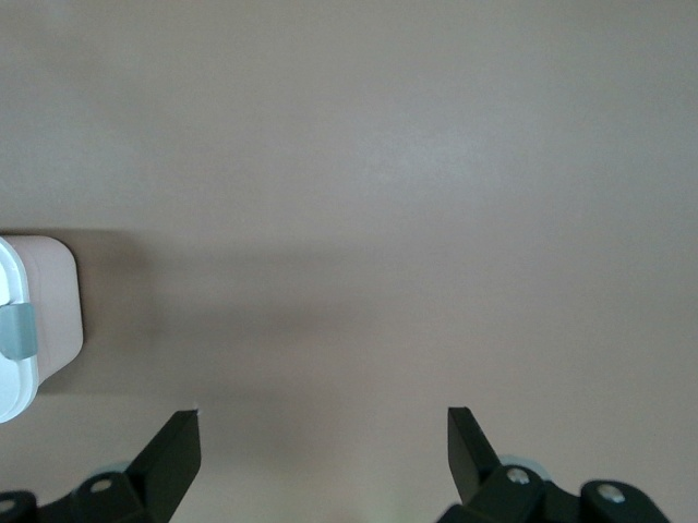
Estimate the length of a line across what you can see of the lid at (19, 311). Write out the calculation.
Physical size ≈ 18.8 cm
Opposite edges: (19, 256), (19, 413)
Size in pixels = 413 - 256 = 157 px
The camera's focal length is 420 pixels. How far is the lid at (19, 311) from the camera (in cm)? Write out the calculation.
Distance = focal length * physical size / size in pixels = 420 * 18.8 / 157 = 50.3 cm
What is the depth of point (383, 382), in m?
0.637
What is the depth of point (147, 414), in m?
0.653
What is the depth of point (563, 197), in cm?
58.7
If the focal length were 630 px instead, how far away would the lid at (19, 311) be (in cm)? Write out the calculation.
Distance = focal length * physical size / size in pixels = 630 * 18.8 / 157 = 75.4 cm
